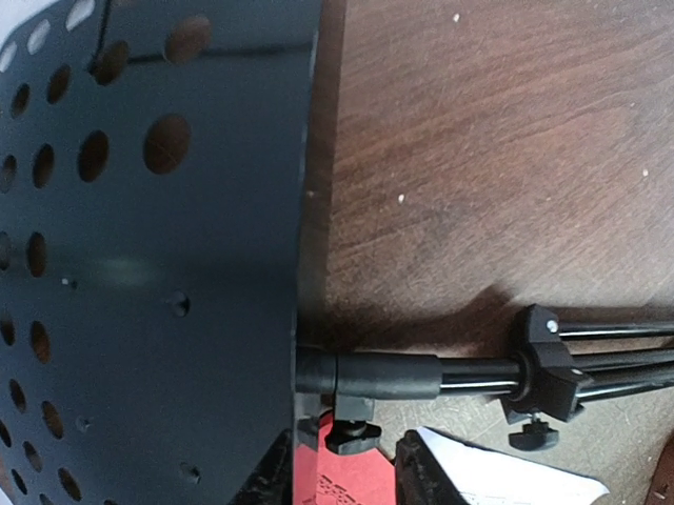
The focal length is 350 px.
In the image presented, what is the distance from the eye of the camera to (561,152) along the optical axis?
18.6 cm

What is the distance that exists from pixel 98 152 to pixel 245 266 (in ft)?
0.291

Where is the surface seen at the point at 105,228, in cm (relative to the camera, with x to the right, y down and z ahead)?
(-9.6, -1.4, 11.9)

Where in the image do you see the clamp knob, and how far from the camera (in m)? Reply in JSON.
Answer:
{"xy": [350, 433], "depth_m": 0.154}

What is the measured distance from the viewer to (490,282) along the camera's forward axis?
18.6cm

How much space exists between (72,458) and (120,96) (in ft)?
0.581

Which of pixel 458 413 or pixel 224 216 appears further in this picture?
pixel 458 413

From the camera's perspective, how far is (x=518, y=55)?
17.9 cm

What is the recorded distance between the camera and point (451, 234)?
0.182m

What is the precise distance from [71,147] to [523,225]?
9.33 inches

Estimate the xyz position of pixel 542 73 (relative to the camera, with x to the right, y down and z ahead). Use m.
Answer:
(0.127, -0.122, 0.181)

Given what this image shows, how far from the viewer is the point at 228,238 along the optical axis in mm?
116

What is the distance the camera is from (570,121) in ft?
0.608

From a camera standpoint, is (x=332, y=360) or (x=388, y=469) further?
(x=388, y=469)

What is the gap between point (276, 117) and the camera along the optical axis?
11.3cm

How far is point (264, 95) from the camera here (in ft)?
0.371

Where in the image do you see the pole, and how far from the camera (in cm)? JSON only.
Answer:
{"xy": [390, 375], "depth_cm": 14.6}

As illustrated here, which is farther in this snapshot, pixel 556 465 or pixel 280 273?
pixel 556 465

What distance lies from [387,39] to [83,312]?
0.205 meters
